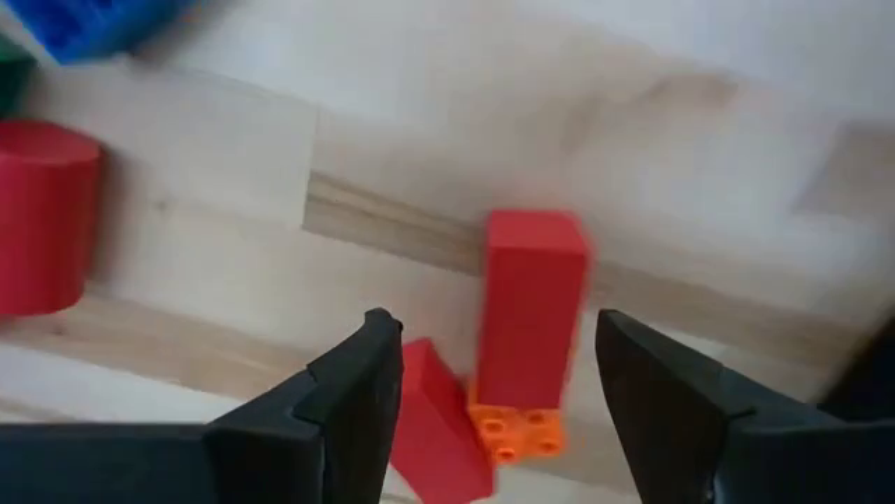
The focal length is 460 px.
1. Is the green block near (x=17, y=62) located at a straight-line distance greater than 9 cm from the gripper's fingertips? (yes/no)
yes
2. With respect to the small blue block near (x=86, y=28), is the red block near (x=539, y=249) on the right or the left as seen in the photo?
right
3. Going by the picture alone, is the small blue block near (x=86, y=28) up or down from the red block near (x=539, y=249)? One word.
up
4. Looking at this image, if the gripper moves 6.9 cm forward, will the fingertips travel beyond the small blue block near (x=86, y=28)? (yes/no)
yes
